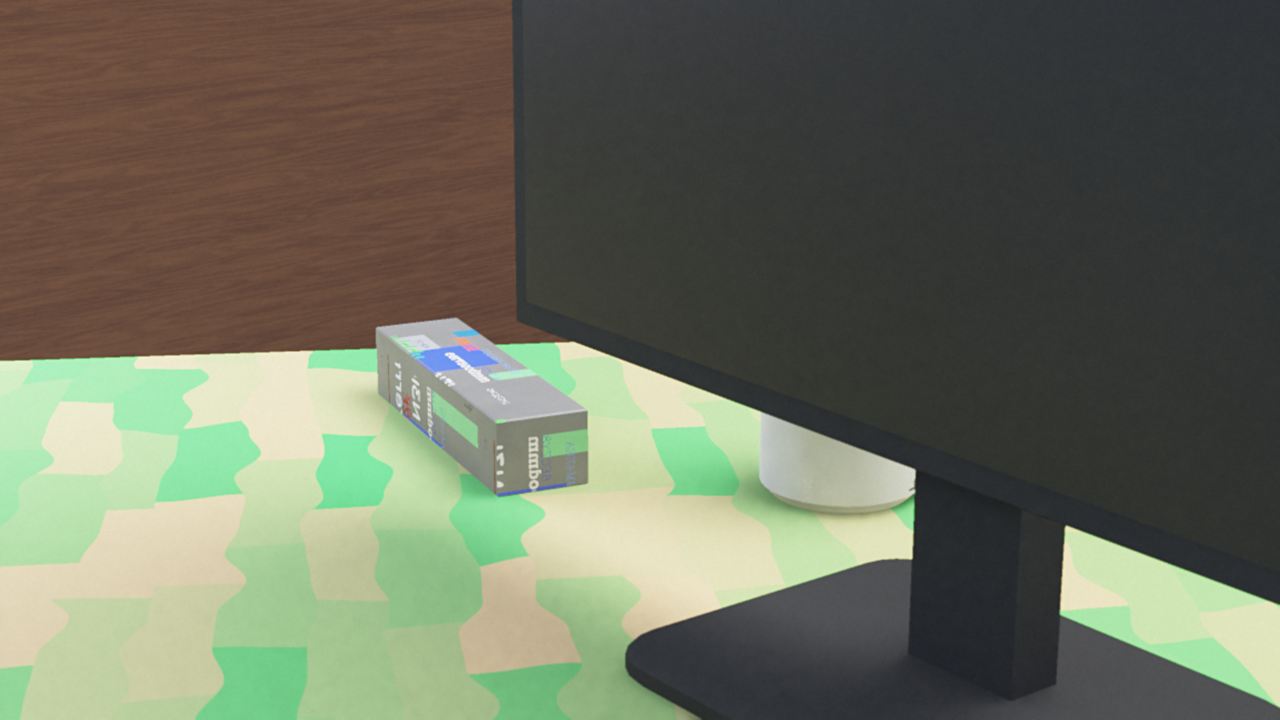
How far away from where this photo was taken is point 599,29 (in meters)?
0.940

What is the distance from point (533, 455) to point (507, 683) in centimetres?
21.9

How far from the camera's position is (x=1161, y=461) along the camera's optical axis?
0.735 meters

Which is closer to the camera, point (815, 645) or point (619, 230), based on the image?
point (815, 645)

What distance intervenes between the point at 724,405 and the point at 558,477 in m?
0.161

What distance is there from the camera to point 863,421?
2.788 feet

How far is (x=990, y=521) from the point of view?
0.818m

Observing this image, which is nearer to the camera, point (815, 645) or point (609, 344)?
point (815, 645)

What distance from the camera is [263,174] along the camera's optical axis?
3629mm

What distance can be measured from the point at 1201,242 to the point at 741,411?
512 millimetres

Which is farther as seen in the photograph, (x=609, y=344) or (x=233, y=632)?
(x=609, y=344)

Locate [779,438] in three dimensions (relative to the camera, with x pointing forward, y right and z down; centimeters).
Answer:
(104.7, 6.6, 3.7)

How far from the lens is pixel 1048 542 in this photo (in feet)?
2.686

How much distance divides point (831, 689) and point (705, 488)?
25.5cm

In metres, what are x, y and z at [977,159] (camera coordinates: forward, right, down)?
(0.778, 0.119, -0.071)

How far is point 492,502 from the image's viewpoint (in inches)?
41.76

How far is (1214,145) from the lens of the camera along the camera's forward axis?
0.695m
